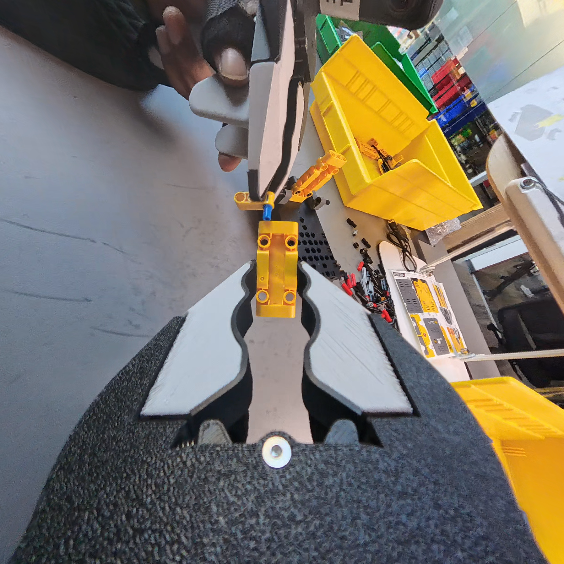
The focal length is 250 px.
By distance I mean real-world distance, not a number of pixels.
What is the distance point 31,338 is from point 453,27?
6075 mm

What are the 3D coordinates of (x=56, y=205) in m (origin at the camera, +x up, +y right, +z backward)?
(0.043, -0.129, -0.145)

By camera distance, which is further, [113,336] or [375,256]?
[375,256]

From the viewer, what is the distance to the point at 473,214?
4.12 meters

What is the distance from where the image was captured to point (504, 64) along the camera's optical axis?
350.0cm

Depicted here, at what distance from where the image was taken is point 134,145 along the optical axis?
193 mm

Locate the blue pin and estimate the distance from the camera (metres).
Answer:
(266, 212), 0.146 metres

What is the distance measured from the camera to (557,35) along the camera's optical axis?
3.15 metres

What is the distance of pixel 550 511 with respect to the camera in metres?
0.31

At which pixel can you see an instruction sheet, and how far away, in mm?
[428,317], 360 mm

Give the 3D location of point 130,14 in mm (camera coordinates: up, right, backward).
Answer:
(218, -124, -213)

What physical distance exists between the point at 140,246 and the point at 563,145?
1.271 ft

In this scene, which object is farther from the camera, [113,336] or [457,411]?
[113,336]

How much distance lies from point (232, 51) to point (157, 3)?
0.306 feet

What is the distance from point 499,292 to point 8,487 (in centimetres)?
425.2

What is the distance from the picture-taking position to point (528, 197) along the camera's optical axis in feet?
0.82

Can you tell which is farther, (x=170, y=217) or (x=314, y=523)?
(x=170, y=217)

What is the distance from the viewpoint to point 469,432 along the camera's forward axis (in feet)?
0.19

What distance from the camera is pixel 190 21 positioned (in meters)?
0.17
